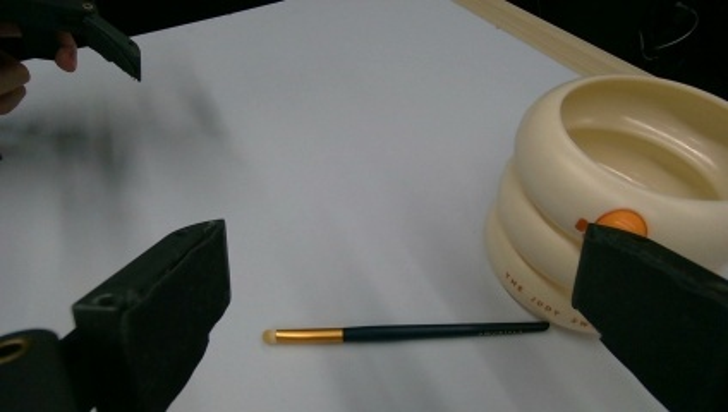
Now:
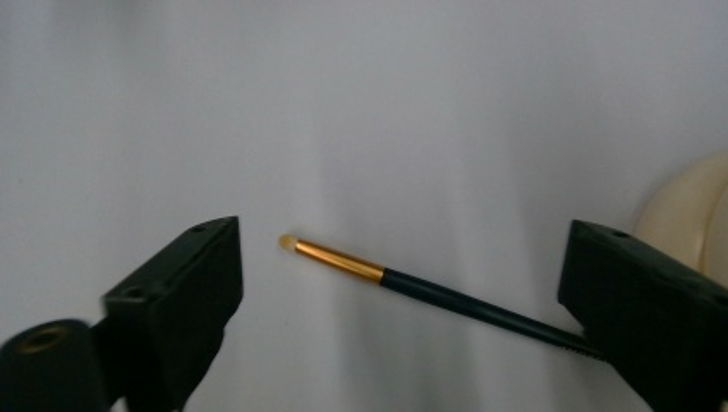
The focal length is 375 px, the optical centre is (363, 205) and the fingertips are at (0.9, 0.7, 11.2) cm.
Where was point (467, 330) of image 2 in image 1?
[416, 349]
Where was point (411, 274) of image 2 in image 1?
[363, 326]
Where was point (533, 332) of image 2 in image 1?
[459, 331]
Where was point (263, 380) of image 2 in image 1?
out of view
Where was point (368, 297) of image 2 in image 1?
[336, 355]
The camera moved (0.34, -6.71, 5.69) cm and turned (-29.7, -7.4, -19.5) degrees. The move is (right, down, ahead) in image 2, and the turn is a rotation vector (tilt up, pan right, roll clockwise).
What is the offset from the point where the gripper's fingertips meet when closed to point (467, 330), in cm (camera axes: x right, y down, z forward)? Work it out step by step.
Match in image 1: (416, 349)
Lens distortion: small
With the camera's turn undone = (416, 349) rotated by (29.7, 7.4, 19.5) degrees = (445, 169)
Disparity in y = 169 − 330 = -161 px
Pixels from centre = 169 − 205 = -36 px
Depth = (focal length × move down − pixels from centre × move ahead) ÷ disparity = (375 × (-6.71) − (-36) × 5.69) ÷ (-161) = (-2516.25 − (-204.84)) ÷ (-161) = -2311.41 ÷ (-161) = 14.4 cm
Right of the camera = (x − centre x) × depth ÷ focal length = (467 − 363) × 14.4 ÷ 375 = 4.0 cm
Down from the camera = (y − centre y) × depth ÷ focal length = (330 − 205) × 14.4 ÷ 375 = 4.8 cm
Offset = (right, down, depth) − fingertips = (4.0, 4.8, 14.4) − (0.9, 0.7, 11.2) = (3.1, 4.1, 3.2) cm
Would the fingertips close on that exact spot? no
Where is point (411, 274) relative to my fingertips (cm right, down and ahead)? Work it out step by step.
Match in image 1: (363, 326)
Lens distortion: small
With the camera's turn undone = (363, 326) rotated by (29.7, 7.4, 19.5) degrees = (405, 132)
Disparity in y = 132 − 274 = -142 px
Pixels from centre = 132 − 205 = -73 px
Depth = (focal length × move down − pixels from centre × move ahead) ÷ disparity = (375 × (-6.71) − (-73) × 5.69) ÷ (-142) = (-2516.25 − (-415.37)) ÷ (-142) = -2100.88 ÷ (-142) = 14.8 cm
Right of the camera = (x − centre x) × depth ÷ focal length = (411 − 363) × 14.8 ÷ 375 = 1.9 cm
Down from the camera = (y − centre y) × depth ÷ focal length = (274 − 205) × 14.8 ÷ 375 = 2.7 cm
Offset = (right, down, depth) − fingertips = (1.9, 2.7, 14.8) − (0.9, 0.7, 11.2) = (1.0, 2.0, 3.6) cm
Would the fingertips close on that exact spot? no
